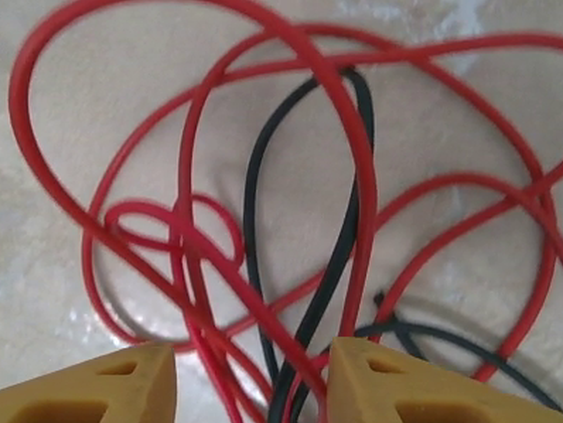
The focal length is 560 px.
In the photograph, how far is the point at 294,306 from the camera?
162 mm

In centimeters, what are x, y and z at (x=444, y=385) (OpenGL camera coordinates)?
(2.2, -2.3, -7.8)

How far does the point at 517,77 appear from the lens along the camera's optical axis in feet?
0.469

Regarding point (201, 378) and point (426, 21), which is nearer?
point (426, 21)

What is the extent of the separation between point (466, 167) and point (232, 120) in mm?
65

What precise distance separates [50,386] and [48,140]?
0.375 ft

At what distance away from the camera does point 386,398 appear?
7.4 centimetres

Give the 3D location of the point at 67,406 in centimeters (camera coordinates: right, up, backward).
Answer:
(-2.8, -2.5, -7.4)

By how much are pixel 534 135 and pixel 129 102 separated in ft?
0.369

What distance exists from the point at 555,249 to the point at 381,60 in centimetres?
6.5

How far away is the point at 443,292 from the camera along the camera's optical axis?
15.4 centimetres

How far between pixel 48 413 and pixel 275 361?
95 millimetres

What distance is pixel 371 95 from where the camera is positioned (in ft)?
0.492

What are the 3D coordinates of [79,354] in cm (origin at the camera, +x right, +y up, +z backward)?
(-6.4, -4.5, -17.8)

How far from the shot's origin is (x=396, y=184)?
152 millimetres

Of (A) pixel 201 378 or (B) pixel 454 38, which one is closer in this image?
(B) pixel 454 38

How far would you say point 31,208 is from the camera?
17.5 cm

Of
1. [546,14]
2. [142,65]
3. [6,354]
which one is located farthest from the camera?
[6,354]

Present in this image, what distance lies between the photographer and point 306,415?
164 millimetres

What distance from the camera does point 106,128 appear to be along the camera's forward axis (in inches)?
6.54

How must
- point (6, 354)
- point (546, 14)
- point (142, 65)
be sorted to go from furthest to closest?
1. point (6, 354)
2. point (142, 65)
3. point (546, 14)

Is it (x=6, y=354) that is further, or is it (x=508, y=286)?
(x=6, y=354)
